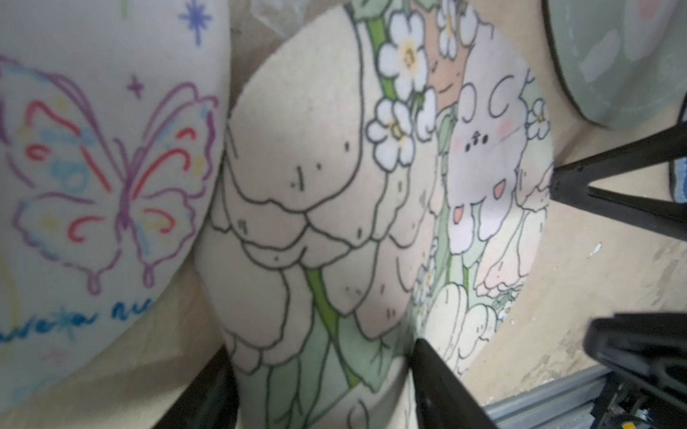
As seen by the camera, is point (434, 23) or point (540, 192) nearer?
point (434, 23)

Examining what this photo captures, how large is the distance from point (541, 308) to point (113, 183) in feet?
0.64

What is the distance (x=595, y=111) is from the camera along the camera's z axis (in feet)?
0.39

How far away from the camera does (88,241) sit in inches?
2.39

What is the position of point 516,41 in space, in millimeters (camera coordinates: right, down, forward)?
(58, -54, 91)

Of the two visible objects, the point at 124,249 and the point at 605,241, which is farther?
the point at 605,241

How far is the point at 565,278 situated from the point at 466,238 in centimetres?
9.6

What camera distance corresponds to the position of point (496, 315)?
5.41 inches

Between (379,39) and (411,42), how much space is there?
1.0 cm

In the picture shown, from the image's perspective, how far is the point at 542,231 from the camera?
13.1 centimetres

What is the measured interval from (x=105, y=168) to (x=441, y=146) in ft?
0.28

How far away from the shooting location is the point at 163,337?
77mm

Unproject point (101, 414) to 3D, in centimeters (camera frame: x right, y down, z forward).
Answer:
(-6.7, 5.1, 7.8)

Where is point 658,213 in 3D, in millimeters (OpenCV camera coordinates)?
(131, -1, 119)

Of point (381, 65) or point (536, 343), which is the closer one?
point (381, 65)

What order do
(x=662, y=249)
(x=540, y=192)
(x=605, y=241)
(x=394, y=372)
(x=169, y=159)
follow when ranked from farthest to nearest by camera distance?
1. (x=662, y=249)
2. (x=605, y=241)
3. (x=540, y=192)
4. (x=394, y=372)
5. (x=169, y=159)

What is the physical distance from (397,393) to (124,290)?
79 mm

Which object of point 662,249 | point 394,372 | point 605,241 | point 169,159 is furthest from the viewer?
point 662,249

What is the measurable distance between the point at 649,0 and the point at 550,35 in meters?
0.05

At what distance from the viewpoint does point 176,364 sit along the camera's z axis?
8.2 centimetres

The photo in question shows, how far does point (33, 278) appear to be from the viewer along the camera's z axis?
59mm

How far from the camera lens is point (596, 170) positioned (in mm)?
119

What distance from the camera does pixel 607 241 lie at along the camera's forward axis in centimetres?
16.8
